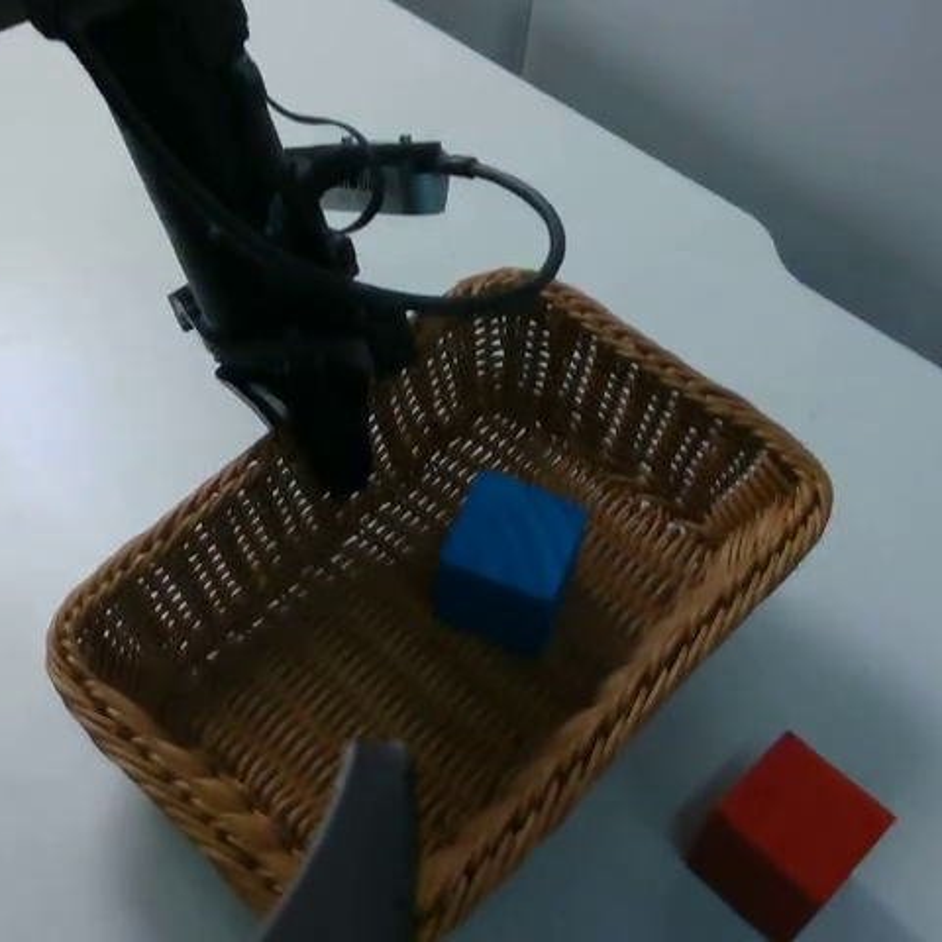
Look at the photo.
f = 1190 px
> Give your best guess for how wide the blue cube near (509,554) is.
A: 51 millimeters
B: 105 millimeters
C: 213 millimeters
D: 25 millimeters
A: 51 millimeters
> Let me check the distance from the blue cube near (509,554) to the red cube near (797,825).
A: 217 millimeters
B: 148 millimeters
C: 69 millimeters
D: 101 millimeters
B: 148 millimeters
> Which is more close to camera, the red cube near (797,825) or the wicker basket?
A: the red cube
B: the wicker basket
A: the red cube
